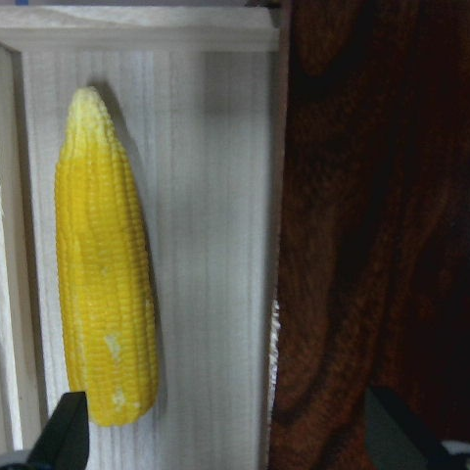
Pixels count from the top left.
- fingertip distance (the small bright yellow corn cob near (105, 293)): 9.5 cm.
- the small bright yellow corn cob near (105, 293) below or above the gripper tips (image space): Above.
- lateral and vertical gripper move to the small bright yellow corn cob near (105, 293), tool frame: Left: 5.5 cm and up: 2.0 cm.
